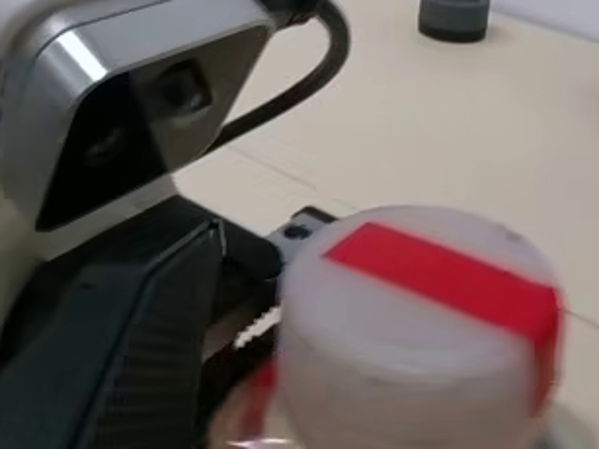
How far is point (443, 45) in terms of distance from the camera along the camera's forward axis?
66.6 centimetres

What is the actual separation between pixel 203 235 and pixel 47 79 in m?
0.04

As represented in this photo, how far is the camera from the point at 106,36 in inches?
4.47

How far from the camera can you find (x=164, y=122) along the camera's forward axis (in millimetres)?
131

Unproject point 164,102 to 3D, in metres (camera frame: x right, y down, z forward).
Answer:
(-0.022, -0.020, 0.127)

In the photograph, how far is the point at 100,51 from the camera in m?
0.11

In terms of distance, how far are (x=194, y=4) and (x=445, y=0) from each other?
0.60 m

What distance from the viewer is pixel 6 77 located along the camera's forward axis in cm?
11.6

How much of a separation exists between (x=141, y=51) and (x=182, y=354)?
48 millimetres

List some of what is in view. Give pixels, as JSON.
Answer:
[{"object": "cap", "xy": [422, 344]}]

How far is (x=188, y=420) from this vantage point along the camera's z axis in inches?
3.62

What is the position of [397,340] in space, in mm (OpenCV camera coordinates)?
(14, 16, 108)

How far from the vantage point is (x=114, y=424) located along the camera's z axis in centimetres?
6.9

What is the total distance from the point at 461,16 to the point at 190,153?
56.8 centimetres

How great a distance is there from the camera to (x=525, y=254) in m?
0.12
